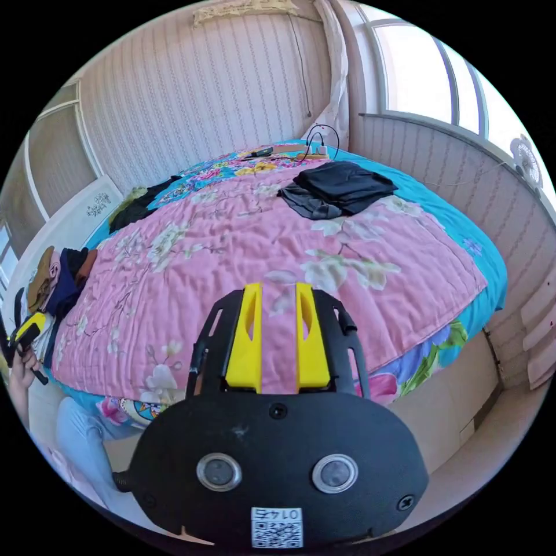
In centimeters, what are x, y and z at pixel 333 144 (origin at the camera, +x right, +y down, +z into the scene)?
(63.4, -160.2, 142.2)

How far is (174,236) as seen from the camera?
18.73 inches

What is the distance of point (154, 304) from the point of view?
30.2 centimetres

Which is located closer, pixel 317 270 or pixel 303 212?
pixel 317 270

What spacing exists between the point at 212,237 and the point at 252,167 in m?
0.72

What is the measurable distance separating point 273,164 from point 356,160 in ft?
1.62

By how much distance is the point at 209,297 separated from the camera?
287 mm

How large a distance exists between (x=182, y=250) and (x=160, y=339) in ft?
0.83

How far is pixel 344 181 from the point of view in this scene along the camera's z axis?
48.1 cm

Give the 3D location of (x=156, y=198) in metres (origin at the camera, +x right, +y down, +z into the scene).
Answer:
(-0.937, -0.636, 0.933)

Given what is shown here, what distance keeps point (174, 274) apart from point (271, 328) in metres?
0.27

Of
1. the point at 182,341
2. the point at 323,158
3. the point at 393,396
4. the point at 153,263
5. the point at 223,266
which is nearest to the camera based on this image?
the point at 393,396

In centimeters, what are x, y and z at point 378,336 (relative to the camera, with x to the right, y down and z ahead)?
(14.5, 7.8, 20.4)

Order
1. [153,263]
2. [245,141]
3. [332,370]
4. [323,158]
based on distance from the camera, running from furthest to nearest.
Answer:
[245,141], [323,158], [153,263], [332,370]

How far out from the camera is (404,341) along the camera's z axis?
0.620 feet

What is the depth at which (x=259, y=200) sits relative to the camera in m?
0.51

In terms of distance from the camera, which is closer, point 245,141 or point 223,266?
point 223,266

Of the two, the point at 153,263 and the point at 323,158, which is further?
the point at 323,158

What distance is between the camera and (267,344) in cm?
22.8

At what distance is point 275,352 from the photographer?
0.22 metres

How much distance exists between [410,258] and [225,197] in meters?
0.63

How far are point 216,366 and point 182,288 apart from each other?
1.010 ft

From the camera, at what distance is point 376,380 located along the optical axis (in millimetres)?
183
